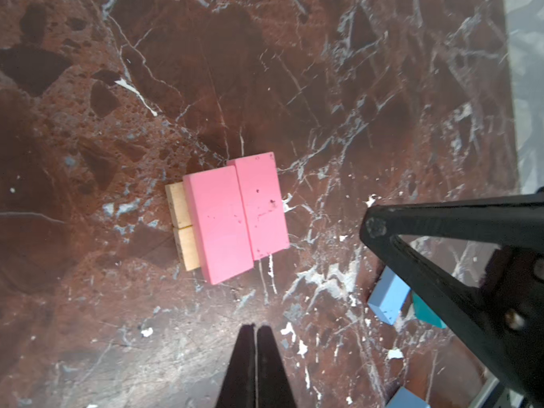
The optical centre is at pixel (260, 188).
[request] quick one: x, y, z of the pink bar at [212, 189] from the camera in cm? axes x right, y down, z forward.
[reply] (-2.7, 0.0, 15.3)
